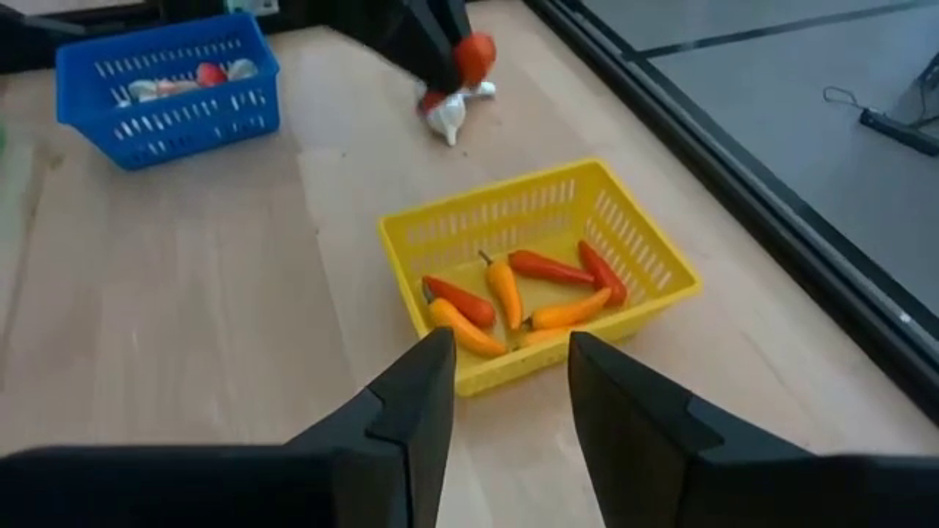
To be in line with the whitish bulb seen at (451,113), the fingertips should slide 0.028 m left.
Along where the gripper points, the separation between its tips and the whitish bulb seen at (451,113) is 0.318 m.
